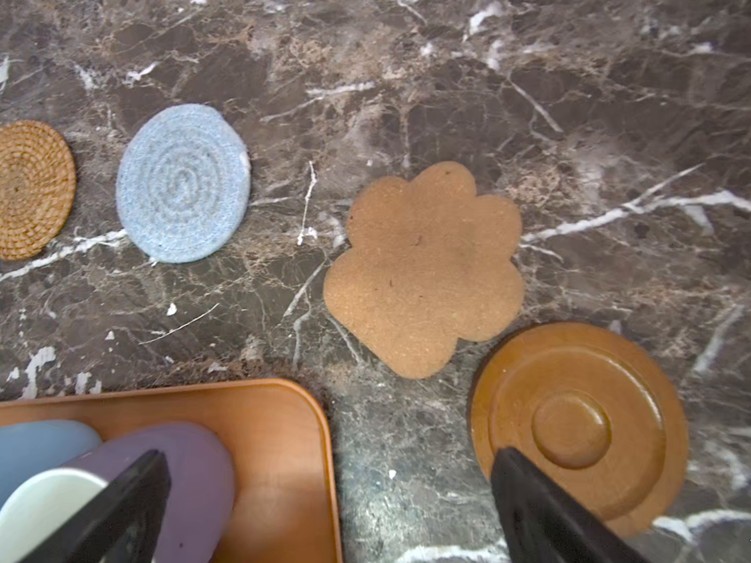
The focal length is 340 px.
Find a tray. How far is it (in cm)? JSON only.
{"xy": [266, 418], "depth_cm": 22.0}
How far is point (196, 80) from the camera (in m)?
0.25
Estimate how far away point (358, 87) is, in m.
0.23
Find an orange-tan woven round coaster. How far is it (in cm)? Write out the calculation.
Pixel: (17, 196)
Endpoints: (1, 257), (35, 121)
Apparent size = √((35 − 1)² + (257 − 121)²) = 140 px
True size ≈ 10.5 cm
Distance = focal length × true size / apparent size = 340 × 10.5 / 140 = 25.5 cm
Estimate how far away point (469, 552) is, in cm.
19.9
